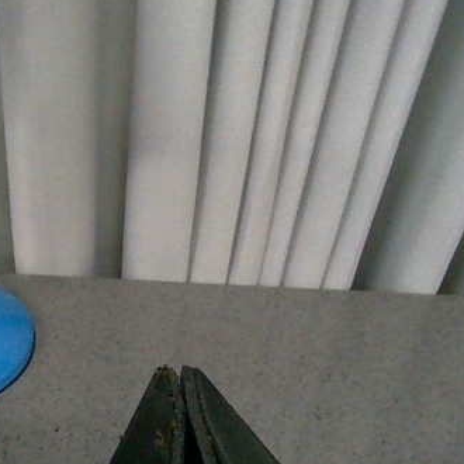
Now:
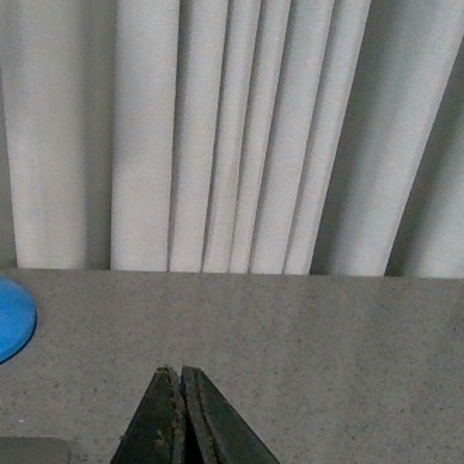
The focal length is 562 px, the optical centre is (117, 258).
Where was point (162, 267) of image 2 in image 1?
[182, 278]
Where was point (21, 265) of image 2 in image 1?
[20, 270]
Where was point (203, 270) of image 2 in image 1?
[229, 282]
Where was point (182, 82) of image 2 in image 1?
[217, 61]
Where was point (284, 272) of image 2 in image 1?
[323, 286]
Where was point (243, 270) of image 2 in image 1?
[276, 283]
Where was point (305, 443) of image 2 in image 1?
out of view
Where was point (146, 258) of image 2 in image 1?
[165, 266]
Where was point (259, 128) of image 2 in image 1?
[307, 120]
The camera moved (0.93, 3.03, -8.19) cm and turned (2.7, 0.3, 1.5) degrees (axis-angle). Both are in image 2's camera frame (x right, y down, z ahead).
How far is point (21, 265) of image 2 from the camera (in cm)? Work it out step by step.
In image 1: (20, 270)
Lens distortion: small
Corrected for the turn = (20, 270) rotated by (-2.7, -0.3, -1.5) degrees = (17, 299)
Parallax in y = 299 - 265 = 34 px
Pixels from centre = 299 - 258 = 41 px
Depth = (focal length × move down - pixels from centre × move ahead) / parallax = (562 × 3.03 - 41 × (-8.19)) / 34 = (1702.86 - (-335.79)) / 34 = 2038.65 / 34 = 60.0 cm
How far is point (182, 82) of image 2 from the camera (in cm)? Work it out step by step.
In image 1: (217, 61)
Lens distortion: small
Corrected for the turn = (217, 61) rotated by (-2.7, -0.3, -1.5) degrees = (208, 88)
Parallax in x = 208 - 182 = 26 px
Pixels from centre = 208 - 117 = 91 px
Depth = (focal length × move right - pixels from centre × move ahead) / parallax = (562 × 0.93 - 91 × (-8.19)) / 26 = (522.66 - (-745.29)) / 26 = 1267.95 / 26 = 48.8 cm
